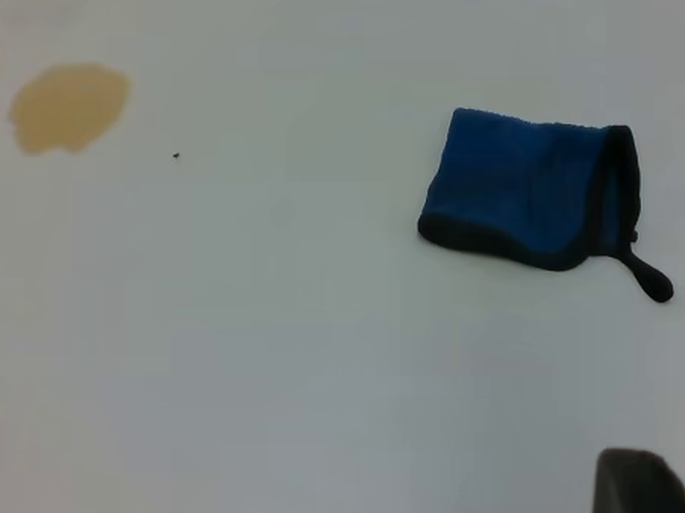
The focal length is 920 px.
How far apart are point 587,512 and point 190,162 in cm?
32.1

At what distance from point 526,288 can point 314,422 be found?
150 mm

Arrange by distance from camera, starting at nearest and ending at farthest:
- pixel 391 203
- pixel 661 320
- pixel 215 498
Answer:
1. pixel 215 498
2. pixel 661 320
3. pixel 391 203

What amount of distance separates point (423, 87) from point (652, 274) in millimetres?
199

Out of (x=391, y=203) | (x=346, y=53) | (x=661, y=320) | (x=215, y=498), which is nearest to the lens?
(x=215, y=498)

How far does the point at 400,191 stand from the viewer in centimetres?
58.4

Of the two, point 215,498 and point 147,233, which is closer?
point 215,498

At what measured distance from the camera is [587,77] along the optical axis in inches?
24.95

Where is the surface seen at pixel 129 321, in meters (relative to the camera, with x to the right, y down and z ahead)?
(-0.123, 0.038, 0.536)

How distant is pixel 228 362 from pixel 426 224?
0.146 metres

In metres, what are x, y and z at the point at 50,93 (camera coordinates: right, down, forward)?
(-0.197, -0.111, 0.631)

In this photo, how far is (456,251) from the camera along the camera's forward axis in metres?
0.558

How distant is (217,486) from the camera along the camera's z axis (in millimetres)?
483

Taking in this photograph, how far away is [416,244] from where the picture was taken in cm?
56.2

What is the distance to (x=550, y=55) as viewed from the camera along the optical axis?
2.118 feet

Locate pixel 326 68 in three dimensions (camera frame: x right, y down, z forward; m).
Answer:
(-0.011, -0.131, 0.642)

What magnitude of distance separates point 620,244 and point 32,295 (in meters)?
0.351

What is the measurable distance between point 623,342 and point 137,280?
0.285m

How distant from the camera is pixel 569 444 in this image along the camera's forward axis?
492 mm

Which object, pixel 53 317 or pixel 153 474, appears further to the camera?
pixel 53 317

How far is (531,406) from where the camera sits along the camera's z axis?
504 millimetres

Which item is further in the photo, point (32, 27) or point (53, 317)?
point (32, 27)

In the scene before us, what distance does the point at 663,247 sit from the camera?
0.559 metres
